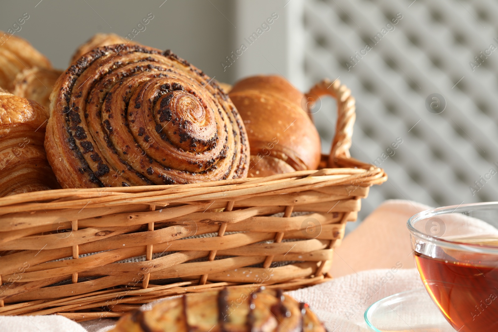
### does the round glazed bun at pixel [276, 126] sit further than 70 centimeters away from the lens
No.

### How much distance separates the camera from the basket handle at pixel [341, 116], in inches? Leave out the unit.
17.8

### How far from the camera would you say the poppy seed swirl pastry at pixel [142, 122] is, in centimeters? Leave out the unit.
34.9

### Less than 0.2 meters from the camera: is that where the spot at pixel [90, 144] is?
No.

